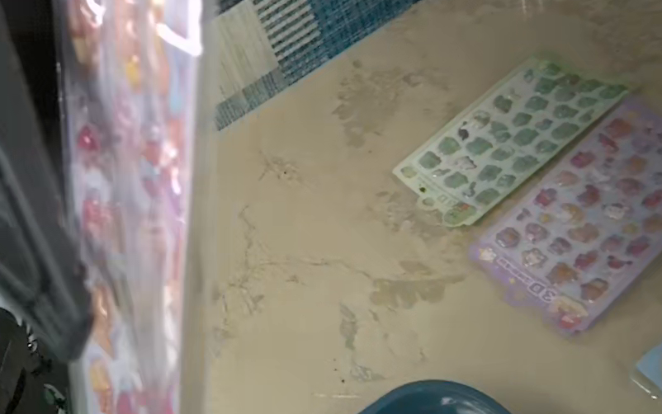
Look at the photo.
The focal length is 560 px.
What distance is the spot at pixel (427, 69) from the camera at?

66.0 cm

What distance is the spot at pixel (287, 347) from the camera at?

49.5 cm

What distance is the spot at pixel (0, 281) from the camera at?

11.0 cm

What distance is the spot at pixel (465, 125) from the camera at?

59.0 cm

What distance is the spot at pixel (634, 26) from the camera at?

61.0 cm

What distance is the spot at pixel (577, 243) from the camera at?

48.9 cm

